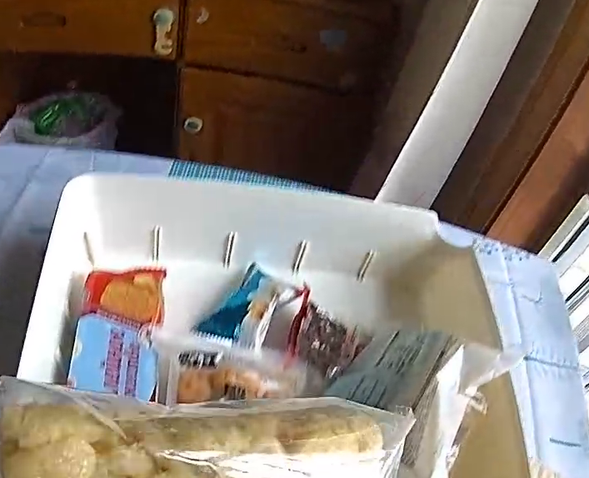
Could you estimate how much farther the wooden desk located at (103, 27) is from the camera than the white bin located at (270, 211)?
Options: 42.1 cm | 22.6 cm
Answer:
42.1 cm
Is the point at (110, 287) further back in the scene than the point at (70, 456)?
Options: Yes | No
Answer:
Yes
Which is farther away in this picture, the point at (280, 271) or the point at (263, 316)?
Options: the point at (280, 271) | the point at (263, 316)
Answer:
the point at (280, 271)
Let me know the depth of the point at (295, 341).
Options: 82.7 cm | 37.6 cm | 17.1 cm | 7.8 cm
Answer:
37.6 cm
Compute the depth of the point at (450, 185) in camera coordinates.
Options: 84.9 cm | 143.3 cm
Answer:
84.9 cm
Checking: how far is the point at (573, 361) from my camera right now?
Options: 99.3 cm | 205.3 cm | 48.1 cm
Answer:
48.1 cm
